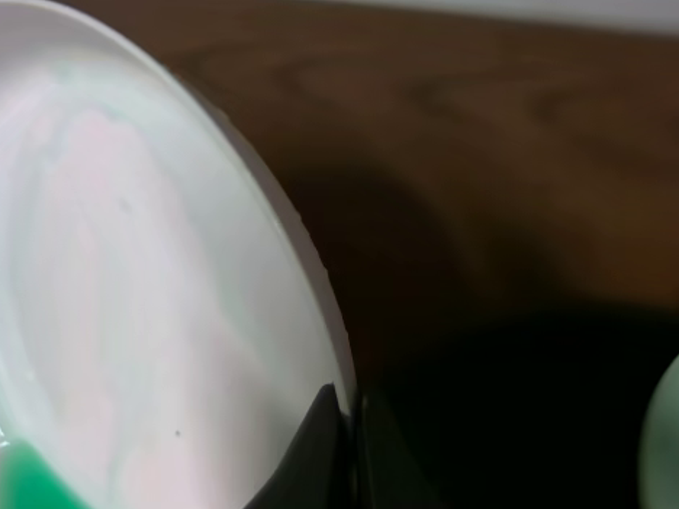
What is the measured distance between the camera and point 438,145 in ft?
1.09

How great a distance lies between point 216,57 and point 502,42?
0.24 metres

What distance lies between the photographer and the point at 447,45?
14.81 inches

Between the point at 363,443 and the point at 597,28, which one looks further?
the point at 597,28

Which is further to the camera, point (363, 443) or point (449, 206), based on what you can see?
point (449, 206)

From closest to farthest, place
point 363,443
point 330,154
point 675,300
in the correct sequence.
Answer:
point 363,443 → point 675,300 → point 330,154

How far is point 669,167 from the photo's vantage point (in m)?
0.31

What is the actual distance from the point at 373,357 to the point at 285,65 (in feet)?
0.82

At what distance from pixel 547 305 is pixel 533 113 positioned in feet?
0.48

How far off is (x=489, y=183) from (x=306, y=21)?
22.1 centimetres

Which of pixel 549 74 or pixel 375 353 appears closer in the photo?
pixel 375 353

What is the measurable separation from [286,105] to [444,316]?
0.671 ft

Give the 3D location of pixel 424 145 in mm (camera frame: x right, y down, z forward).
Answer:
(61, -78, 334)

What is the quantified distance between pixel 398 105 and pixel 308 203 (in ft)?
0.35

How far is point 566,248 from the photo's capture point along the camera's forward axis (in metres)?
0.29

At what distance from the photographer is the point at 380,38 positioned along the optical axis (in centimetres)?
38.7

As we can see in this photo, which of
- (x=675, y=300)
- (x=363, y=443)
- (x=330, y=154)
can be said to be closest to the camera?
(x=363, y=443)

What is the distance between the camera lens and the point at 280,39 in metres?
0.40

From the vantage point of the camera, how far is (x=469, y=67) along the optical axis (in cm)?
36.4

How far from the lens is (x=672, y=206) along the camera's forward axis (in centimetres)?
29.4

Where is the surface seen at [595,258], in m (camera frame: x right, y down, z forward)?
(0.155, 0.003, 0.283)

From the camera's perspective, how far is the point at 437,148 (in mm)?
332

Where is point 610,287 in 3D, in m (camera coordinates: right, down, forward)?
(0.159, 0.020, 0.274)
